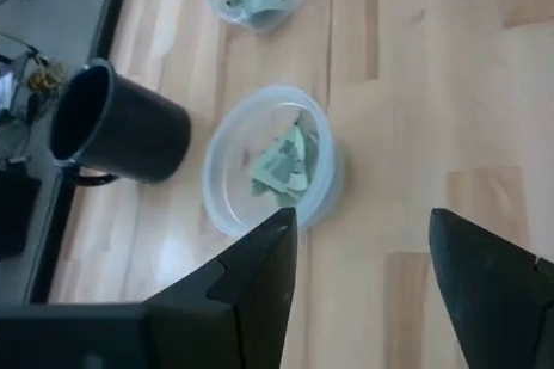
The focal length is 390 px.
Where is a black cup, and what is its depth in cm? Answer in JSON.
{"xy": [119, 129], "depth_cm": 32.1}
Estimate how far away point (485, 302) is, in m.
0.075
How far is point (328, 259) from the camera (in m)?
0.267
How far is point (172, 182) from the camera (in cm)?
37.9
